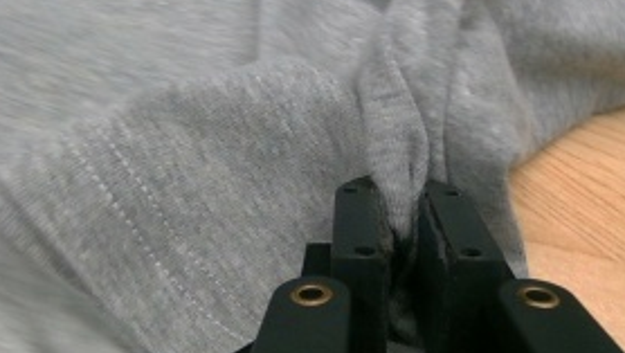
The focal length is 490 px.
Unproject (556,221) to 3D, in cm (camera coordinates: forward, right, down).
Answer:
(12.9, 6.7, 1.2)

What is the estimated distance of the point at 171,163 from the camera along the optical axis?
119 mm

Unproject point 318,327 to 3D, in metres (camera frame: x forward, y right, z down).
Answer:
(0.064, 0.001, 0.020)

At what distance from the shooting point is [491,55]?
0.130 meters

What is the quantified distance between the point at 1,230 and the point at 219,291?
47mm

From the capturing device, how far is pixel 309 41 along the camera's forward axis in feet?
0.536

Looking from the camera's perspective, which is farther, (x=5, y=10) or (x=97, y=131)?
(x=5, y=10)

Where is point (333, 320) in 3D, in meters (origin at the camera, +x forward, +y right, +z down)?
(0.065, 0.003, 0.019)

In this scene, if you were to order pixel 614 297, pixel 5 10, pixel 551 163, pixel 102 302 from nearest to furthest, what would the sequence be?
1. pixel 102 302
2. pixel 614 297
3. pixel 551 163
4. pixel 5 10

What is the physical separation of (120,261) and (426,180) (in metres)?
0.067

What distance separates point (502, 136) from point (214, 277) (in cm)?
7.2

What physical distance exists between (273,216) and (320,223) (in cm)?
1.1

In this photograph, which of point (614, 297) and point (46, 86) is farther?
point (46, 86)

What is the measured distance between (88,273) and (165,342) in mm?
22

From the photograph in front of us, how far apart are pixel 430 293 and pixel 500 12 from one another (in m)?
0.098

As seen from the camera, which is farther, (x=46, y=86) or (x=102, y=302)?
(x=46, y=86)

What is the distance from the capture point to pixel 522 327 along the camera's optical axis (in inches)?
2.45

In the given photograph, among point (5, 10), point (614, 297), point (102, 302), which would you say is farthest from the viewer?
point (5, 10)

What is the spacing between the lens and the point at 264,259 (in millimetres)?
101

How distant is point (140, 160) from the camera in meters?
0.118

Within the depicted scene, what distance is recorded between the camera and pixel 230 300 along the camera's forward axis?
9.4cm

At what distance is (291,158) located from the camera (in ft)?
0.399

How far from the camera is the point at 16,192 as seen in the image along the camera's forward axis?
0.359 ft
